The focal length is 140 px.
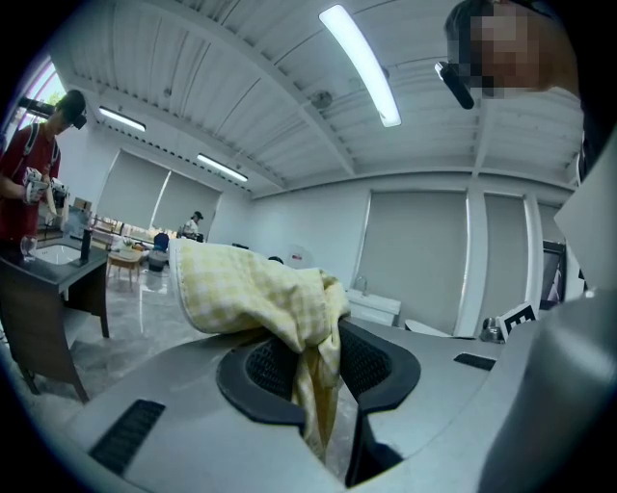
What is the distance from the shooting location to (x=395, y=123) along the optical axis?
3.483 ft

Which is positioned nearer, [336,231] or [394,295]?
[394,295]

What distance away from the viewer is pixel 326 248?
101.17 inches

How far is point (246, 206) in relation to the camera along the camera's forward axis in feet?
13.589

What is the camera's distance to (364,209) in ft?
7.565

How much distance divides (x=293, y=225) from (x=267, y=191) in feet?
5.185

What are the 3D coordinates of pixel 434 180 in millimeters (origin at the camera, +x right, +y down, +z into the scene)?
(1800, -986, 1708)

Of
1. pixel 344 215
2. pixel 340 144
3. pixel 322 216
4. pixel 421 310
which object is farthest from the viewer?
pixel 322 216

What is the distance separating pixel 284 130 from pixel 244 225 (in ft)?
10.092

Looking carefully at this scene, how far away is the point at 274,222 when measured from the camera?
3631 mm

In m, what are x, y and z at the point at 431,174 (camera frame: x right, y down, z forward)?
(1.792, -1.094, 1.739)

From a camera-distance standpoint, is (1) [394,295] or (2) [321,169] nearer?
(1) [394,295]

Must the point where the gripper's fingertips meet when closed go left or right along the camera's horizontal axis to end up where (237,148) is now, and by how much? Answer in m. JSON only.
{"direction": "left", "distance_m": 1.511}

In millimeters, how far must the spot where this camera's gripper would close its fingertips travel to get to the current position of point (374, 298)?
2019

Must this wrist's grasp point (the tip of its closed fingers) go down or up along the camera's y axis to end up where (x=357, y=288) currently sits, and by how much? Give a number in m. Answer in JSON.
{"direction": "down", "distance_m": 0.596}

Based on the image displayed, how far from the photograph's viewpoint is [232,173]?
8.823 feet

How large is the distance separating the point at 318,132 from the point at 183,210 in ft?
12.486

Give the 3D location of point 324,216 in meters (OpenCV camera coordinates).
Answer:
(0.209, -0.581, 2.761)

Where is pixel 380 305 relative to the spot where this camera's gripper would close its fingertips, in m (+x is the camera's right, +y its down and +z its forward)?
(0.702, 0.580, 1.307)

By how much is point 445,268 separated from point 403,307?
0.792 meters

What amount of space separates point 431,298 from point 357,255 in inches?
48.49

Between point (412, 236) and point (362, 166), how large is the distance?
1.400 meters

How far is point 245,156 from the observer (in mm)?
2598

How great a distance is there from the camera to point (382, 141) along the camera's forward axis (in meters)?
1.654

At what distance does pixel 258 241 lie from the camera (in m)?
3.862

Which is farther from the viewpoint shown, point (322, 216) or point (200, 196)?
point (200, 196)

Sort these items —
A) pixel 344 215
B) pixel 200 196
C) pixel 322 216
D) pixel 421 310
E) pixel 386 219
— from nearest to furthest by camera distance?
pixel 421 310, pixel 386 219, pixel 344 215, pixel 322 216, pixel 200 196
